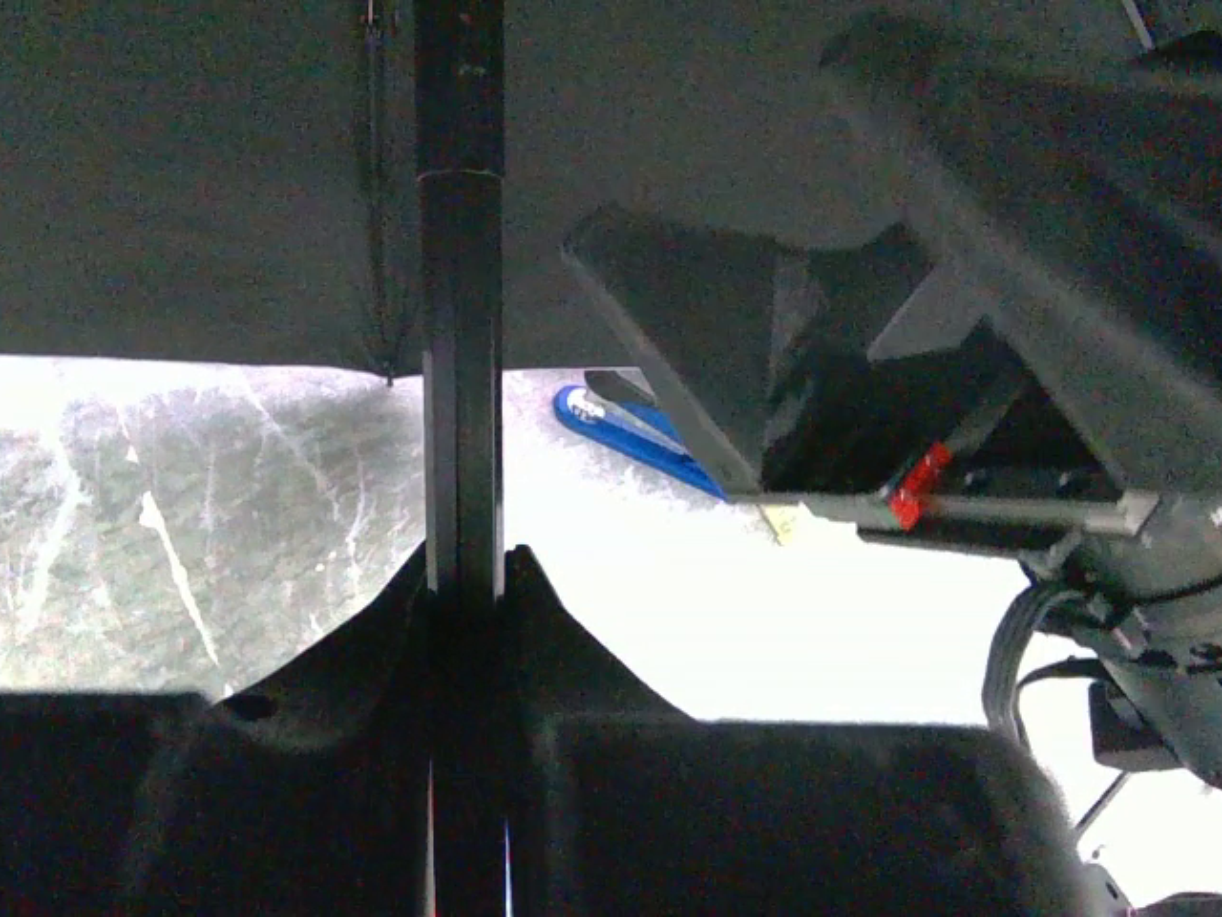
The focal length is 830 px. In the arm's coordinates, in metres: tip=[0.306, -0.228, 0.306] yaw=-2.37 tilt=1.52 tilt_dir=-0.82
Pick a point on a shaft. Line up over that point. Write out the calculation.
Shaft: pixel (463, 344)
Going straight down, the gripper lands at: (250, 856)
Error right in the image ≈ -0.024 m (measured in the arm's xy plane; from this camera angle, the point appears right of the landing spot)
Error up in the image ≈ -0.006 m (measured in the arm's xy plane; from this camera angle, the point appears above the landing spot)
Image right, in the arm's axes = (cos(yaw), sin(yaw)) = (cos(-2.37), sin(-2.37)) = (-0.717, -0.697)
Image up, in the arm's axes = (-sin(yaw), cos(yaw)) = (0.697, -0.717)
Move = error right × image right + error up × image up = -0.024 × (-0.717, -0.697) + (-0.006) × (0.697, -0.717) = (0.013, 0.021) m
Target = tip + move = (0.306, -0.228) + (0.013, 0.021) = (0.319, -0.207) m
Length of the move = √(0.013² + 0.021²) = 0.025 m
Lined up before the move (within 0.02 m)? 0.025 ≥ 0.02, so no
